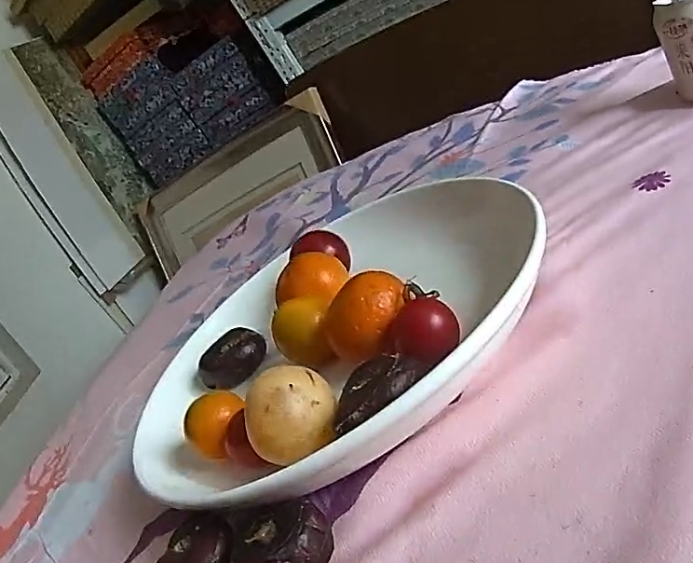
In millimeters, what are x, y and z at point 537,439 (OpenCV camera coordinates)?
(69, 55, 192)

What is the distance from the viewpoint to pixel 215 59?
1.481 metres

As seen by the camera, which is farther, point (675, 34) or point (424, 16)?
point (424, 16)

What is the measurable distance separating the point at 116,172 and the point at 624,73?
59.92 inches

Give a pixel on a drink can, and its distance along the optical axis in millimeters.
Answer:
(690, 48), 370 millimeters

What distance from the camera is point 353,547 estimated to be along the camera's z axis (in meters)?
0.196

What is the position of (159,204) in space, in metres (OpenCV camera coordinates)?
(-0.541, -0.246, 1.618)

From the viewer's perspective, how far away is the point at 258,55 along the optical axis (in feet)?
4.740

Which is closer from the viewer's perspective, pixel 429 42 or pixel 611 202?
pixel 611 202

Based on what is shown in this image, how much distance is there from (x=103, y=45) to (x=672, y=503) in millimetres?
1854

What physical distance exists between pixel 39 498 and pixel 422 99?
111.8 centimetres

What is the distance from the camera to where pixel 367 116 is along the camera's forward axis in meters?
1.332

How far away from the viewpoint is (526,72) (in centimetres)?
114.7

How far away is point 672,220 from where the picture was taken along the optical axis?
10.52 inches

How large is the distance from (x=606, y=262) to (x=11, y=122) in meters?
1.637

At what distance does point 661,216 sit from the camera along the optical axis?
275mm

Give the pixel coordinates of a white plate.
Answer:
[504,281]

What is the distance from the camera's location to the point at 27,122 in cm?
144.4
